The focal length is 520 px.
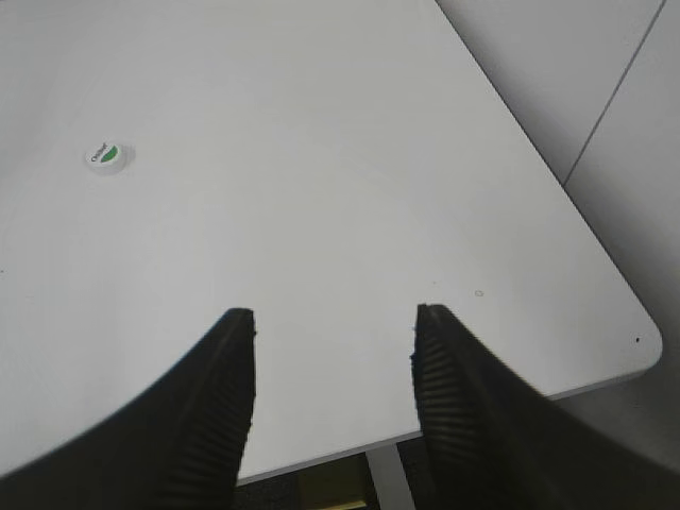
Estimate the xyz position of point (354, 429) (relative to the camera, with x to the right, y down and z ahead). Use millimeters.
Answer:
(7, 125, 336)

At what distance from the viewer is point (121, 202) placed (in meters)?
0.435

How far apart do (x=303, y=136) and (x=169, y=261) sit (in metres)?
0.172

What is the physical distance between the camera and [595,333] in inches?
15.05

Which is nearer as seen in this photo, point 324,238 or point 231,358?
point 231,358

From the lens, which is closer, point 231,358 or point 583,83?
point 231,358

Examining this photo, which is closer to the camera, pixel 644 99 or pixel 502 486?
pixel 502 486

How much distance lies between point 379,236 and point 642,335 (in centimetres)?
20.5

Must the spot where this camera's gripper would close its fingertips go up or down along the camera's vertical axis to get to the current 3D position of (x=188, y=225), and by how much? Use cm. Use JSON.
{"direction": "up", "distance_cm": 3.3}

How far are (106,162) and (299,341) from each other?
239 millimetres

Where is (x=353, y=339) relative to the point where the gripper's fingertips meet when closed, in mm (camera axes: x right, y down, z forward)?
(9, 49, 251)

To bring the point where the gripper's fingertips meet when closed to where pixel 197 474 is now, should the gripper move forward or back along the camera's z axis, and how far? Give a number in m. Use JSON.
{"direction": "back", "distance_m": 0.046}

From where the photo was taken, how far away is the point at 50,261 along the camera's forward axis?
0.399m

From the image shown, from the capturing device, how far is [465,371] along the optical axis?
0.291 feet

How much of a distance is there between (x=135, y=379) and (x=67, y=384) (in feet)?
0.142

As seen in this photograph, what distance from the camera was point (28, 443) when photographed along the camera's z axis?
322 millimetres

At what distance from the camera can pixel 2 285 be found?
0.385 metres

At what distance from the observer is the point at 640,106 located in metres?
0.400

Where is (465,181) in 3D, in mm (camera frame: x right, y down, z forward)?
(110, -48, 465)

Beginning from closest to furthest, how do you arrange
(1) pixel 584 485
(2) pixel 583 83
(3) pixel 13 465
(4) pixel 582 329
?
1. (1) pixel 584 485
2. (3) pixel 13 465
3. (4) pixel 582 329
4. (2) pixel 583 83

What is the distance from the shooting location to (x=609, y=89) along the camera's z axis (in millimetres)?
428

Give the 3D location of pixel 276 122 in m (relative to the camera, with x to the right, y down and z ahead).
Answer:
(-0.063, -0.108, 0.500)

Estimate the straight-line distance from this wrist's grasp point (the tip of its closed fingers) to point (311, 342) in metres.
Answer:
0.254

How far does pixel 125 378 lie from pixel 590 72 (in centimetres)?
43.4

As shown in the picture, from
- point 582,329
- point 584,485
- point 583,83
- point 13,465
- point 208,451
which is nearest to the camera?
point 584,485

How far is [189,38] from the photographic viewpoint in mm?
571

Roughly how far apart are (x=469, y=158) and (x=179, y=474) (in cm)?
44.9
